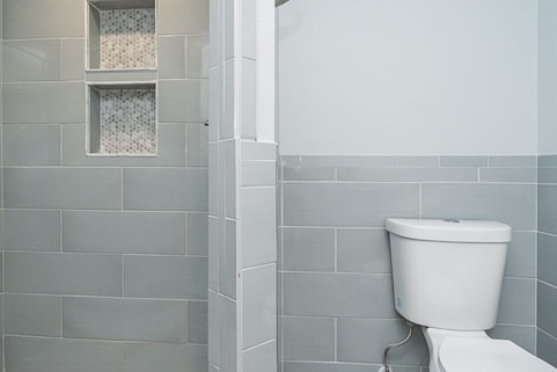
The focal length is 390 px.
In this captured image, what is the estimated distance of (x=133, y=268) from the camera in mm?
1585

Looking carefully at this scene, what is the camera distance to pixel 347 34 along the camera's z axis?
1590 millimetres

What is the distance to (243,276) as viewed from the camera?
91 centimetres

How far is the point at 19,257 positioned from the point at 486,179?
1.94m

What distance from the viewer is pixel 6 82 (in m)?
1.57

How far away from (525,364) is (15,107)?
79.9 inches

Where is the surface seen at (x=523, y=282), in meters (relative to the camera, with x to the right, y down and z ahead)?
(0.96, 0.38, 1.58)

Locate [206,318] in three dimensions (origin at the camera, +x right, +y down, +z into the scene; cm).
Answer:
(-30, 54, 158)

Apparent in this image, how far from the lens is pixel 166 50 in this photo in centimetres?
157

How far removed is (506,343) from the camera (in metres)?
1.28

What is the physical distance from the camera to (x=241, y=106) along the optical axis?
0.93 metres

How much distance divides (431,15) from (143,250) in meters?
1.49

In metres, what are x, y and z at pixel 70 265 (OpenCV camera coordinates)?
(-0.88, 0.34, 1.58)

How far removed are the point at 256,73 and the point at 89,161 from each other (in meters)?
0.96

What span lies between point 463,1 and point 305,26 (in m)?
0.62

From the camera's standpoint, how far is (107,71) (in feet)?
5.14

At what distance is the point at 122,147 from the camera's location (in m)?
1.65

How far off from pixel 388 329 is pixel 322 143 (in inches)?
31.3
